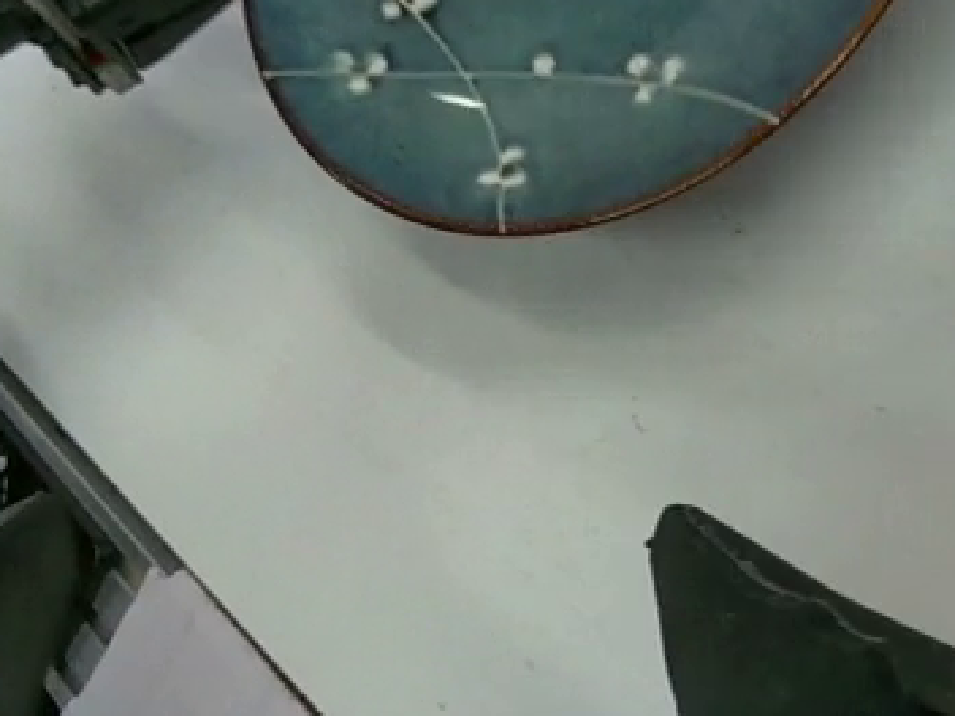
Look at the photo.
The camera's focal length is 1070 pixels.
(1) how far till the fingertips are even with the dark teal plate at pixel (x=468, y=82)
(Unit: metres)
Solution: 0.215 m in the pointing direction.
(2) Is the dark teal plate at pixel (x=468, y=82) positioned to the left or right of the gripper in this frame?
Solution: From what I can see, right.
